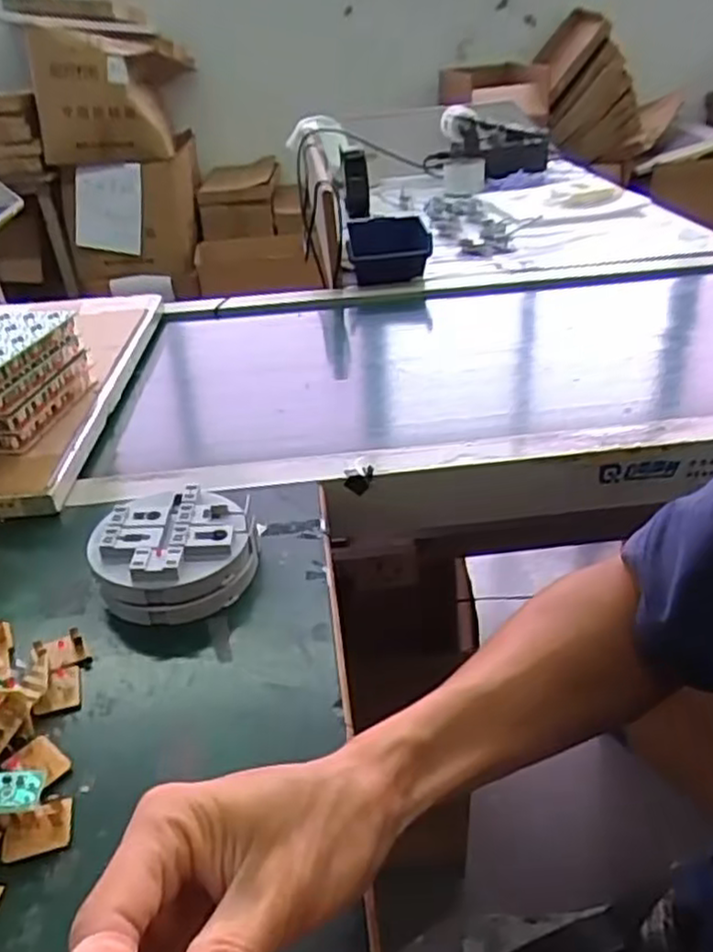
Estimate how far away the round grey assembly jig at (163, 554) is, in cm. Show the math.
Opposite edges: (86, 554), (259, 554)
True span ≈ 11.5 cm
Span in the image = 259 - 86 = 173 px
Focal length ≈ 730 px
Depth = focal length · true span / span in the image = 730 · 11.5 / 173 = 48.5 cm
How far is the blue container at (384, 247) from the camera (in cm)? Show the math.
Opposite edges: (347, 248), (433, 248)
True span ≈ 11.9 cm
Span in the image = 433 - 347 = 86 px
Depth = focal length · true span / span in the image = 730 · 11.9 / 86 = 101.0 cm
